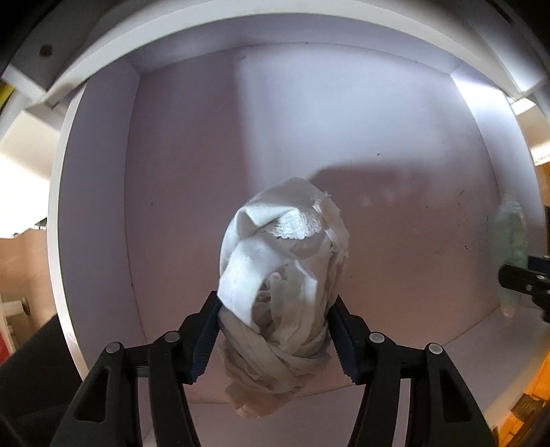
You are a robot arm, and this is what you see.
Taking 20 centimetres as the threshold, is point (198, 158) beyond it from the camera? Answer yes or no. No.
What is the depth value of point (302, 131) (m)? 0.153 metres.
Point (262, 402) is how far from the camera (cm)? 8.2 centimetres.
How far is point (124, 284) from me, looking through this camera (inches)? 5.6 inches.
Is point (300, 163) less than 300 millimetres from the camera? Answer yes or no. Yes.
